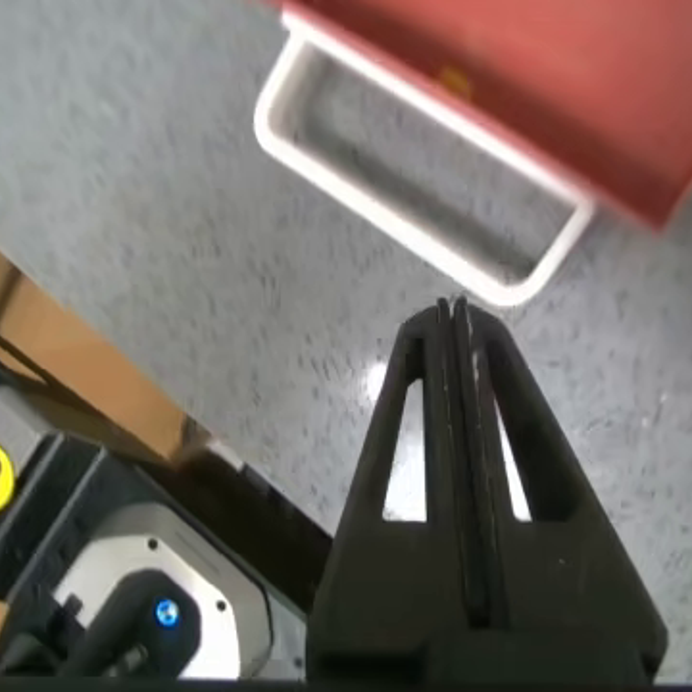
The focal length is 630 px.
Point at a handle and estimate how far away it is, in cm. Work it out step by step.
Location: (310, 45)
Opposite edges: (269, 74), (560, 262)
Apparent size = √((560 - 269)² + (262 - 74)²) = 346 px
Real size ≈ 15.1 cm
Distance from the camera = focal length · real size / apparent size = 630 · 15.1 / 346 = 27.5 cm
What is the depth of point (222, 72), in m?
0.320
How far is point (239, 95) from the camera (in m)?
0.319
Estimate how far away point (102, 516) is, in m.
0.427
